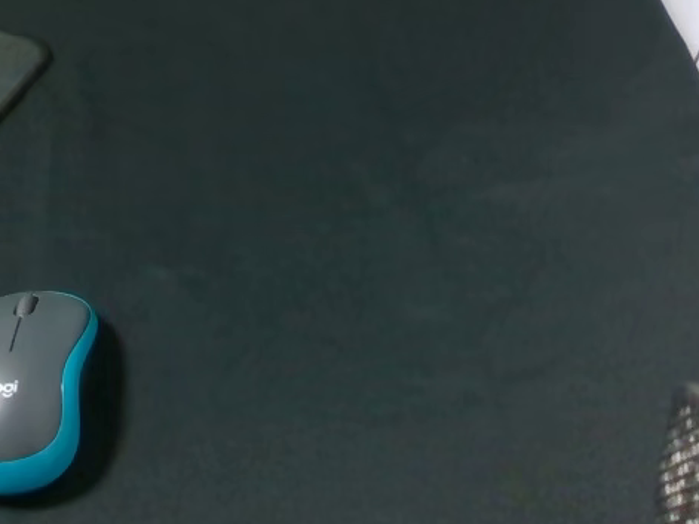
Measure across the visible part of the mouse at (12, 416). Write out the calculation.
Physical span ≈ 8.8 cm
Endpoints: (0, 495), (32, 291)
Apparent span = √((32 − 0)² + (495 − 291)²) = 206 px
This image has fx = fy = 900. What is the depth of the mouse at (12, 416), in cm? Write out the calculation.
Distance = focal length × physical span / apparent span = 900 × 8.8 / 206 = 38.4 cm
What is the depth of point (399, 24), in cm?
57.8
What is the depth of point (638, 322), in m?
0.435
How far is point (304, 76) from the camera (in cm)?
54.3
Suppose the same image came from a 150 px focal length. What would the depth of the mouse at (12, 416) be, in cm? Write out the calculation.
Distance = focal length × physical span / apparent span = 150 × 8.8 / 206 = 6.4 cm
